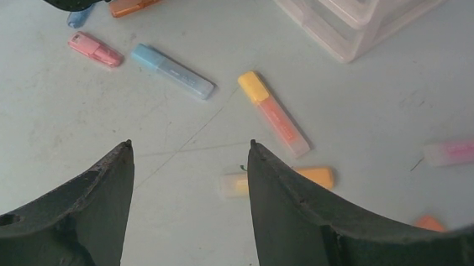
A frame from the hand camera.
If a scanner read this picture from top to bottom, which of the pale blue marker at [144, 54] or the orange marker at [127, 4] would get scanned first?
the orange marker

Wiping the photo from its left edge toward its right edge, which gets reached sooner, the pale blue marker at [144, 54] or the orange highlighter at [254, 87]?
the pale blue marker

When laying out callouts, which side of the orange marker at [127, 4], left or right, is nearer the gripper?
right

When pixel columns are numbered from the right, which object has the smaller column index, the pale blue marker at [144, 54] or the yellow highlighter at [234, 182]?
the yellow highlighter

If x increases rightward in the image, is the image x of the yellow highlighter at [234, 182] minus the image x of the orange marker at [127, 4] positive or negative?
positive

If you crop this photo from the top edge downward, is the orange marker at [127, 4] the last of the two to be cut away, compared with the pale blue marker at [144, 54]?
no

